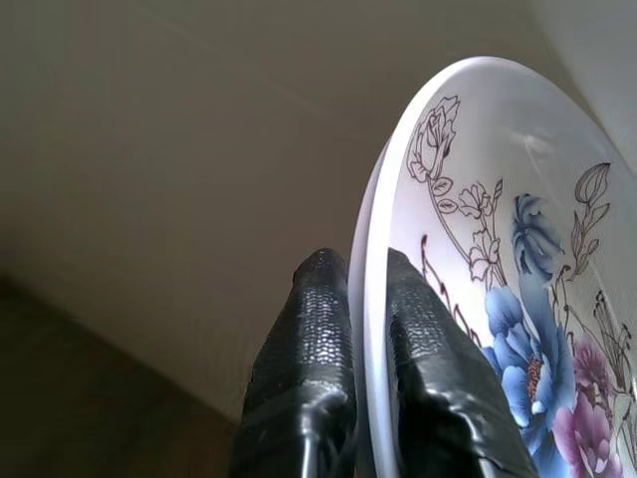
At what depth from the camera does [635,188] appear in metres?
0.17

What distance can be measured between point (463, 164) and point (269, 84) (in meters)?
0.15

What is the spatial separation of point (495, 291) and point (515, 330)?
16 mm

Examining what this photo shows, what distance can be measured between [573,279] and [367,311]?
143 millimetres

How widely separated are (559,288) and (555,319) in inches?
0.55

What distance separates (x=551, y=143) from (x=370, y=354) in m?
0.14

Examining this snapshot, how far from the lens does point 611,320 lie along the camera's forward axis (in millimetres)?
176

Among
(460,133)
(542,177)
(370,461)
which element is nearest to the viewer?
(370,461)

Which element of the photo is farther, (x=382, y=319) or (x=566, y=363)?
(x=566, y=363)

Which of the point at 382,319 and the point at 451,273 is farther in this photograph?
the point at 451,273

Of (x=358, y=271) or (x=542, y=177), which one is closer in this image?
(x=358, y=271)

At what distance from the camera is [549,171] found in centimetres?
16.5

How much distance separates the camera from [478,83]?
0.13 metres

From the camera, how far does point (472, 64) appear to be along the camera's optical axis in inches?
4.75

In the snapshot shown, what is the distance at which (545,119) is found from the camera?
0.16 m

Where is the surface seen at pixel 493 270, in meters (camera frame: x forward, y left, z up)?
(0.150, -0.065, -0.013)

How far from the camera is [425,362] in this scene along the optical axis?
6.0cm

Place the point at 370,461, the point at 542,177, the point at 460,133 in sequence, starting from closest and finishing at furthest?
the point at 370,461
the point at 460,133
the point at 542,177

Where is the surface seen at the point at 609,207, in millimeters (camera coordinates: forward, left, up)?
(173, -125, 11)

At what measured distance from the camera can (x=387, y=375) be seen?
6.6 cm

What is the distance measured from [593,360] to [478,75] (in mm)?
126

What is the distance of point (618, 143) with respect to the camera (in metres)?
0.16

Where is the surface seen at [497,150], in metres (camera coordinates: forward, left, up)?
(0.149, -0.066, 0.031)
